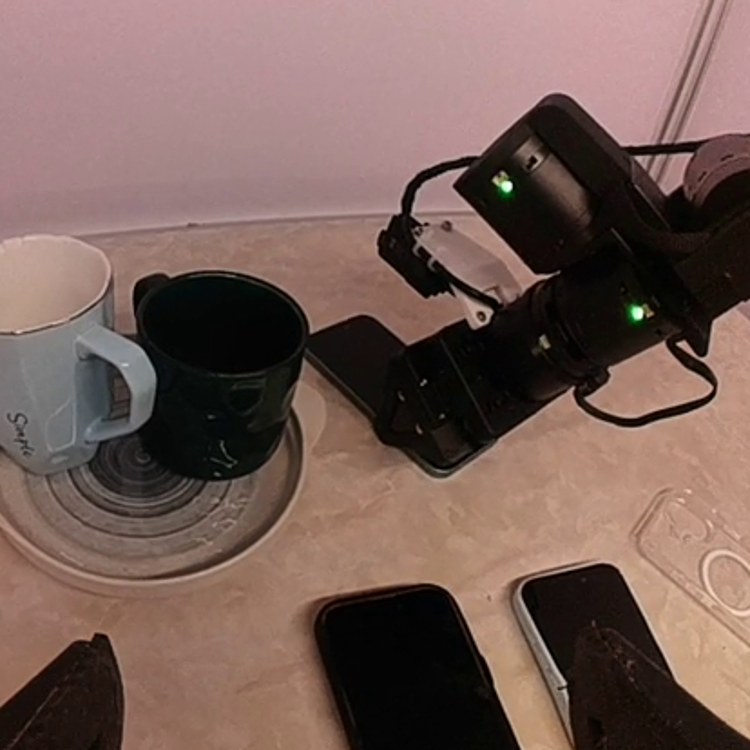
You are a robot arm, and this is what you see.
1. In the camera view, which side of the dark green mug, left or right, faces toward the gripper?
Right
2. Would at least one of these be false in the camera view: 'the phone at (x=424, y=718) is right of the gripper', 'the gripper is left of the phone'?
No
3. If this photo were mirrored horizontally, which would appear on the left, the phone or the dark green mug?
The phone
